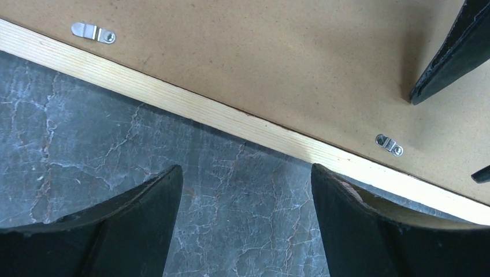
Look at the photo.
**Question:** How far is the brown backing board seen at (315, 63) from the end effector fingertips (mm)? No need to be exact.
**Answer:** 81

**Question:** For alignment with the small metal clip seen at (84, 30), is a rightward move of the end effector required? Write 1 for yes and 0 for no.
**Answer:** 0

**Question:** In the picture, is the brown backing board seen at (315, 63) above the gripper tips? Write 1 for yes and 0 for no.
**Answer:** 1

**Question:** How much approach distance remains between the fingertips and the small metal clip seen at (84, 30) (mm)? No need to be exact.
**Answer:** 54

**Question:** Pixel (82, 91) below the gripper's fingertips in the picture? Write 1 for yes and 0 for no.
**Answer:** 0

